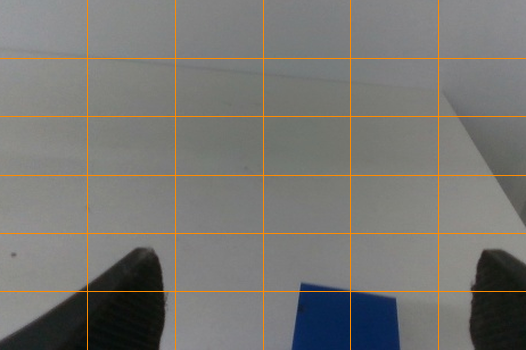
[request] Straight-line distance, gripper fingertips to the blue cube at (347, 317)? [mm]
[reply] 148 mm.
